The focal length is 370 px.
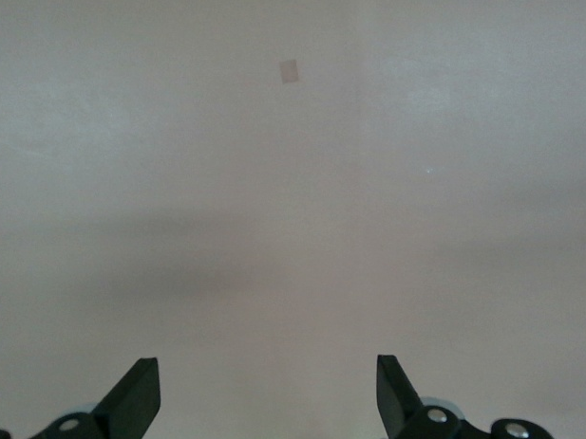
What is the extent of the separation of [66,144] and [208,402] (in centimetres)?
47.3

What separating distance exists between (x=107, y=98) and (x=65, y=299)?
0.326m

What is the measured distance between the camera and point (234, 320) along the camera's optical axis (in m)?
0.592

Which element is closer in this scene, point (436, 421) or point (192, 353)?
point (436, 421)

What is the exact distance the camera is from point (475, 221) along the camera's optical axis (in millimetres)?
551

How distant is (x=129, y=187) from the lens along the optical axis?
1.803 ft

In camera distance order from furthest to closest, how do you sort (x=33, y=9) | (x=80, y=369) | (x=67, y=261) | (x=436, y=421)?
(x=80, y=369) → (x=67, y=261) → (x=33, y=9) → (x=436, y=421)

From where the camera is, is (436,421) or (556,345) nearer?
(436,421)

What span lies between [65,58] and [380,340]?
0.631 metres

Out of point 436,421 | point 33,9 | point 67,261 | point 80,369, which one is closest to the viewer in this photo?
point 436,421

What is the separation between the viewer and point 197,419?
63.2cm

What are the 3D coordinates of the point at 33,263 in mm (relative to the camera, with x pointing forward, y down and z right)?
(576, 69, -410)

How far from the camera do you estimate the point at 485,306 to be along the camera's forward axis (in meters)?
0.579

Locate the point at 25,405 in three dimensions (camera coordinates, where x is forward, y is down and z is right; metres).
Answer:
(0.631, 0.323, -0.464)

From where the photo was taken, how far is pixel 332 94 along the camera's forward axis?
517 mm

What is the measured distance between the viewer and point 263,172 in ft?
1.776

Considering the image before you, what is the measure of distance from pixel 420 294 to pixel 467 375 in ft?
0.563

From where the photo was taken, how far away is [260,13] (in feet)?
1.632

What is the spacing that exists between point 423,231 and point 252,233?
0.259 m

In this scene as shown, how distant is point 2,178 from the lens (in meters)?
0.549

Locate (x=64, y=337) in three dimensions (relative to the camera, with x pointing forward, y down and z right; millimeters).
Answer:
(603, 195, -379)

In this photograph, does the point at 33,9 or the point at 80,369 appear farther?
the point at 80,369

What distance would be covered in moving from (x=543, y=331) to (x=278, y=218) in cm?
46.5
